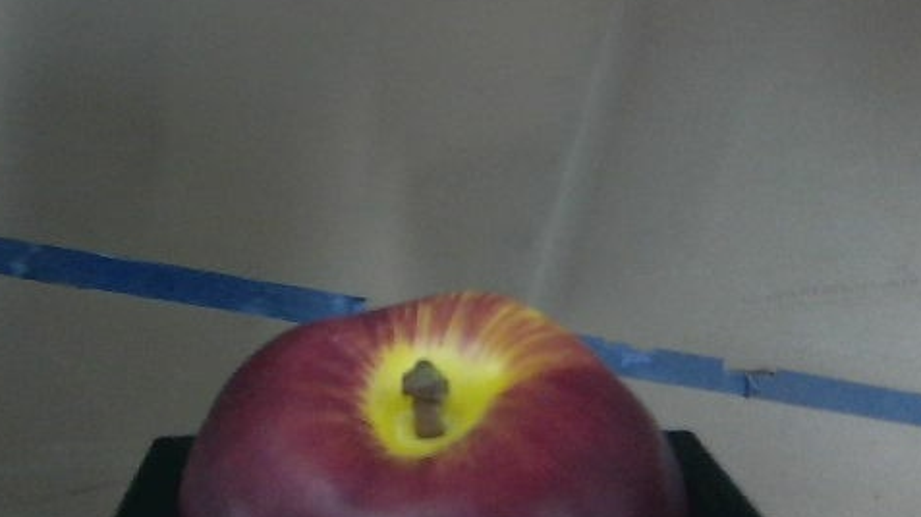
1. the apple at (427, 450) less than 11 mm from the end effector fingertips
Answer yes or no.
no
